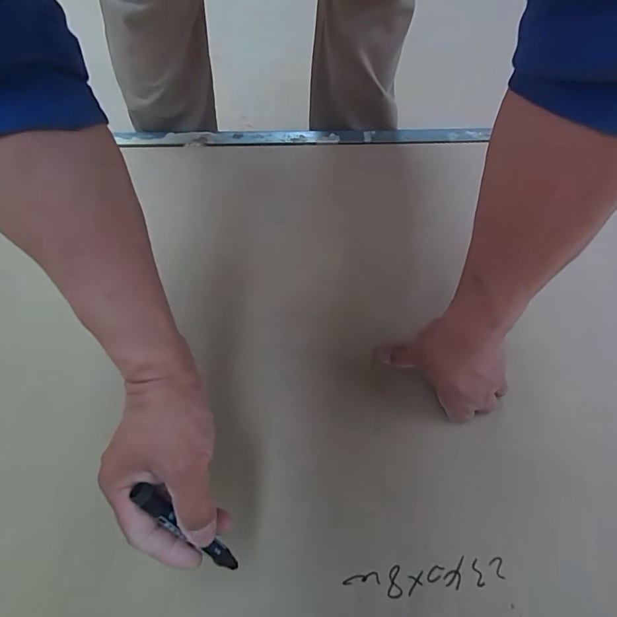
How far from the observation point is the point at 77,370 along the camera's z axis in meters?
0.48

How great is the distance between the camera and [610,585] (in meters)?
0.36

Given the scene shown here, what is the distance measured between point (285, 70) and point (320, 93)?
975 mm

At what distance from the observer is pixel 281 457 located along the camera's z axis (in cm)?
43.3

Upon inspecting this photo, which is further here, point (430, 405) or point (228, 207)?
point (228, 207)

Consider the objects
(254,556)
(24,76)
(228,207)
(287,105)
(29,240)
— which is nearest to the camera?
(24,76)

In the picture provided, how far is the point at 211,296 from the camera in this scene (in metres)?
0.53

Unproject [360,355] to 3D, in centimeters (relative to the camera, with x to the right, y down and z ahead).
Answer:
(6.6, 6.0, 49.8)

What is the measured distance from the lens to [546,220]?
0.805 ft

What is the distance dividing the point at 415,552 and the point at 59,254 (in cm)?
41.3

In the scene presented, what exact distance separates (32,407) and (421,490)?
1.448ft

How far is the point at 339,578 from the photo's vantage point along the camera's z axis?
1.266 ft

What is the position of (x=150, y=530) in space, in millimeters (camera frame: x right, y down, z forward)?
(-113, 159, 281)

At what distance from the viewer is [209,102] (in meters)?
0.74

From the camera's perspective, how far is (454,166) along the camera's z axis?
583 millimetres

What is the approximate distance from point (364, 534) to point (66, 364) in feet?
1.28

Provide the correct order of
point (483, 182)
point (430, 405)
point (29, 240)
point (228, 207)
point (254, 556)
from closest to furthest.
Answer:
point (29, 240)
point (483, 182)
point (254, 556)
point (430, 405)
point (228, 207)

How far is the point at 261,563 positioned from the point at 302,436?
0.415 ft

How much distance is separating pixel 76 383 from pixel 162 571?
23.6 cm

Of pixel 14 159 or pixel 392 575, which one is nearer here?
pixel 14 159

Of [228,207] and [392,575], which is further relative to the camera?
[228,207]

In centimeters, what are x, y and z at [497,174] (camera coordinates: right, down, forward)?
(13.0, -9.2, 26.9)

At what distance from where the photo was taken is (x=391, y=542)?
39.8 cm
